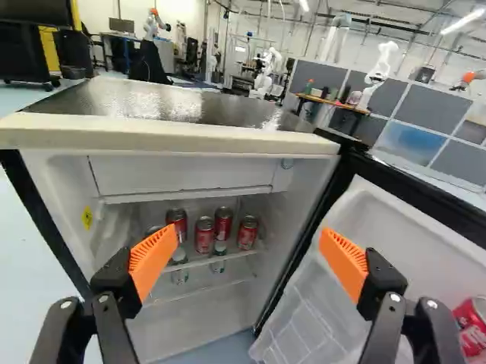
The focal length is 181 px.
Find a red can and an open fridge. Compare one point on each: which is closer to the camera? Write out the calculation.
Red can: pixel (203, 235), depth: about 49.3 cm
Open fridge: pixel (183, 168), depth: about 32.6 cm
Compare the depths: 32.6 < 49.3
Answer: open fridge
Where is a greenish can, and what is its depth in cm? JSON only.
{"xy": [180, 278], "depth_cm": 60.4}
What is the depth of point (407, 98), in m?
2.65
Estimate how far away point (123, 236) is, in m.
0.44
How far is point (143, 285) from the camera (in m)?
0.12
